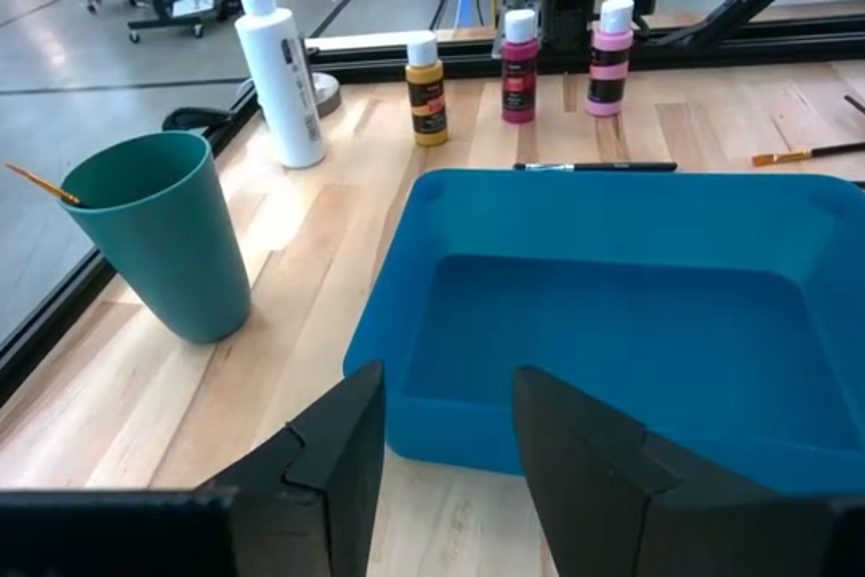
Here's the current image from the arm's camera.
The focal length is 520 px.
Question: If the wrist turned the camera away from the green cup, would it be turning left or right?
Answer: Right

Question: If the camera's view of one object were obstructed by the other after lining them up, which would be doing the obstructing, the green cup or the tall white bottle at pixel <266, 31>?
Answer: The green cup

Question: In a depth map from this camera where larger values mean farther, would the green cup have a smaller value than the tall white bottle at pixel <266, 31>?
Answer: Yes

